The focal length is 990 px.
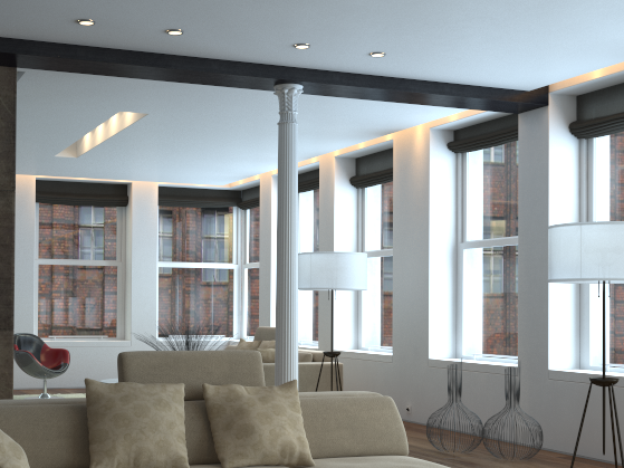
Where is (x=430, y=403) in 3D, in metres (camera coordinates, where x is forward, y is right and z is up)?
(10.01, 1.18, -1.70)

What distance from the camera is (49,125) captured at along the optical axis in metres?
9.86

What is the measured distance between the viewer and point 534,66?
25.3 ft

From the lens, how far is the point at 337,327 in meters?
12.0

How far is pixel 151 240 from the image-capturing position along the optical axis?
14471 mm

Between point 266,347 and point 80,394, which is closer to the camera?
point 266,347

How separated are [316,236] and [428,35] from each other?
6635 mm

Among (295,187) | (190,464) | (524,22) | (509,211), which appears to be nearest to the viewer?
(190,464)

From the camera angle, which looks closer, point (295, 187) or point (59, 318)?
point (295, 187)

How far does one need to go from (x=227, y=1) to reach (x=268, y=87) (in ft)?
6.14

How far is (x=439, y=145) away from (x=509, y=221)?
1.17 meters

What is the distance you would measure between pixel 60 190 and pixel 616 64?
8.63 metres

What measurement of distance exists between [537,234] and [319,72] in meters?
2.44

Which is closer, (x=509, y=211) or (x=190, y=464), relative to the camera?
(x=190, y=464)

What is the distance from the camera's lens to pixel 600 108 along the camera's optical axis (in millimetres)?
8514

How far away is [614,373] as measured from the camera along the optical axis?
8061 millimetres

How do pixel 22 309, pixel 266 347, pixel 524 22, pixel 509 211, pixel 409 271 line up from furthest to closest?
pixel 22 309
pixel 266 347
pixel 409 271
pixel 509 211
pixel 524 22

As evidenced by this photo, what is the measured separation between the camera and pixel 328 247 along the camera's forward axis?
1211 cm

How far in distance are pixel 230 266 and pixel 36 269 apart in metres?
3.03

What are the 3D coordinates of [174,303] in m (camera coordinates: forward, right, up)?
(14.91, -2.09, -1.05)

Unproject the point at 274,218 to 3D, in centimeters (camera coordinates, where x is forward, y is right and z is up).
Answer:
(1370, -53, 21)

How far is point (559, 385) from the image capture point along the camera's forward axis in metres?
8.35

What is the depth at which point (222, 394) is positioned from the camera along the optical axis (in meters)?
4.99
